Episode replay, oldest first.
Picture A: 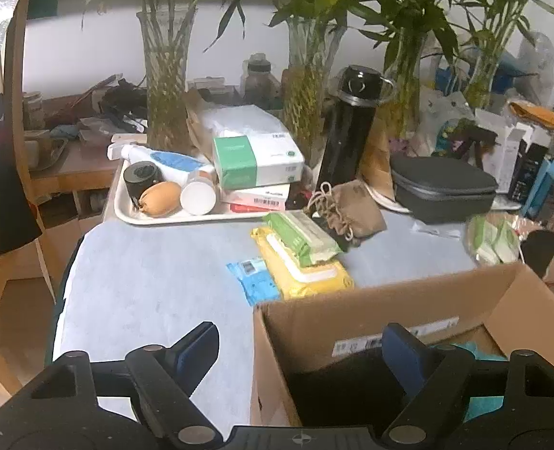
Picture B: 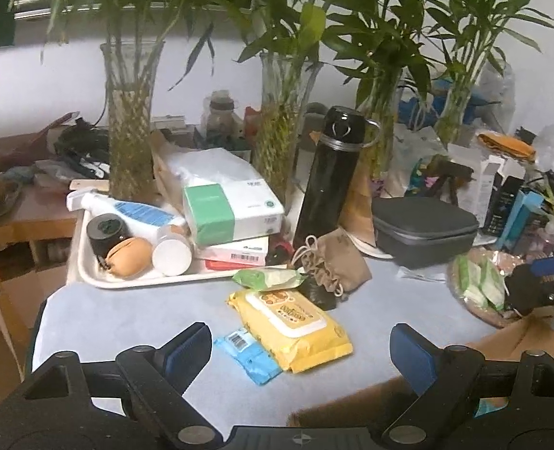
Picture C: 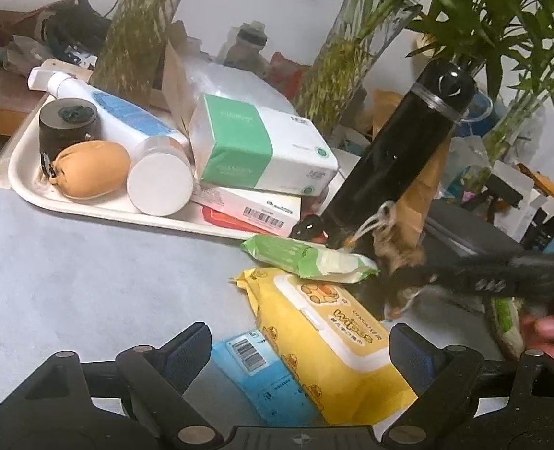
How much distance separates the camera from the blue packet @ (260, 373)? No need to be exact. approx. 21 cm
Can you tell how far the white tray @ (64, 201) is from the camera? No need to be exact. approx. 25 cm
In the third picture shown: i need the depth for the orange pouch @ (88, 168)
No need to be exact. approx. 25 cm
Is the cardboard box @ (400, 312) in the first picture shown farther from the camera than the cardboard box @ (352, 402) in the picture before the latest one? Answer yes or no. yes
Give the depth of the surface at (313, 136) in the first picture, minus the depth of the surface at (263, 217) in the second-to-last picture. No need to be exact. 17 cm
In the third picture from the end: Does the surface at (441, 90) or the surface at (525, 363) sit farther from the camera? the surface at (441, 90)
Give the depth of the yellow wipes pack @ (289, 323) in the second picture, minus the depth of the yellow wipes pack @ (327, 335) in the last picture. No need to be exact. 17 cm
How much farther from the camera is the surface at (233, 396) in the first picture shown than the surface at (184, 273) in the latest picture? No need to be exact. 6 cm
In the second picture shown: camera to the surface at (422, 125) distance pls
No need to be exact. approx. 114 cm
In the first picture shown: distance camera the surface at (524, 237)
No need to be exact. approx. 57 cm
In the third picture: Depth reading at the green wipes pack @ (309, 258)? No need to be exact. approx. 24 cm
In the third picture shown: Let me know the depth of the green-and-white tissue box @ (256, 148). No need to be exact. approx. 30 cm
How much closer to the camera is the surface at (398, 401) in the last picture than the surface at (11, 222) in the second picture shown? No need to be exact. 45 cm
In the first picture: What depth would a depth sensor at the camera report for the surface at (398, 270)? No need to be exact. approx. 50 cm
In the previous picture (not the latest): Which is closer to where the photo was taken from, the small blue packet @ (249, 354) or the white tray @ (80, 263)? the small blue packet
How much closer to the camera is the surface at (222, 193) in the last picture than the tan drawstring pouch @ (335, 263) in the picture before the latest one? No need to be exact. 17 cm
